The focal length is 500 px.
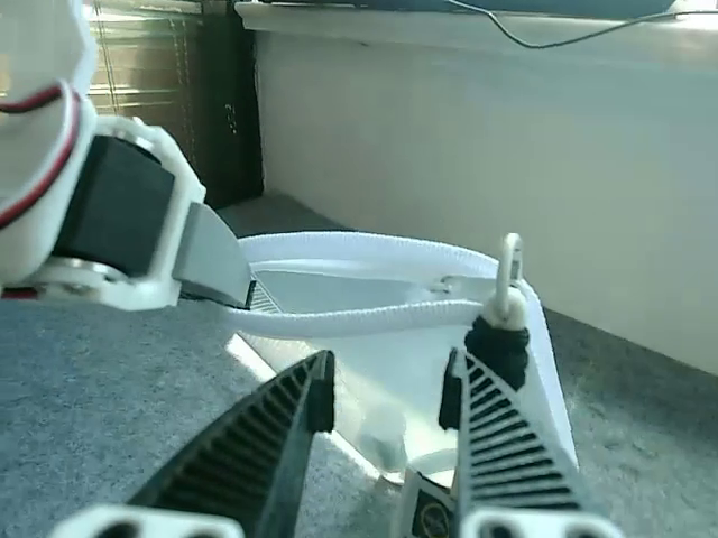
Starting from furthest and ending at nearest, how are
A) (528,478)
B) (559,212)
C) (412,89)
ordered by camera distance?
(412,89), (559,212), (528,478)

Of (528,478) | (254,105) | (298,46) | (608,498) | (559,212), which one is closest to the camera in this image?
(528,478)

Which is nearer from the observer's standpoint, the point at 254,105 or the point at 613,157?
the point at 613,157

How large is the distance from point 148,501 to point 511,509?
55 mm

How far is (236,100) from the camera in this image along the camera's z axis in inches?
28.39

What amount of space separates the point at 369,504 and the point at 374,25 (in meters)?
0.432

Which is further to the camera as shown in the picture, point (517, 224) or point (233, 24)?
point (233, 24)

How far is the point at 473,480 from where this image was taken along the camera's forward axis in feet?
0.277

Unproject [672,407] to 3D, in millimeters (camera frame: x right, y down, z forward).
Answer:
(232, 107, 392)

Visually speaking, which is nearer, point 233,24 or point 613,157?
point 613,157

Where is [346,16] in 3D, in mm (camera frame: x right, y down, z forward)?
(-27, -262, 524)

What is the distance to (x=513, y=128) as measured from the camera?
471 millimetres

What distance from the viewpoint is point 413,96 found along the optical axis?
0.536 meters

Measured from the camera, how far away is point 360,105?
0.593 meters

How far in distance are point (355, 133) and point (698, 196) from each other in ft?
1.211

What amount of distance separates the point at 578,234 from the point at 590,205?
0.099 feet

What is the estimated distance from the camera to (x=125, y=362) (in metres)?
0.423

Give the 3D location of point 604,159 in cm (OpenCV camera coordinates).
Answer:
(19.4, -9.2, 42.6)

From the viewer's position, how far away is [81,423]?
36.5cm

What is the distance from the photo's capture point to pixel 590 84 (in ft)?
1.350

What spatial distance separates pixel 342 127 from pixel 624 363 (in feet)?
1.338

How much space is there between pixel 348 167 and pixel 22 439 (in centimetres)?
43.9

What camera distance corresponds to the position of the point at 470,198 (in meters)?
0.532
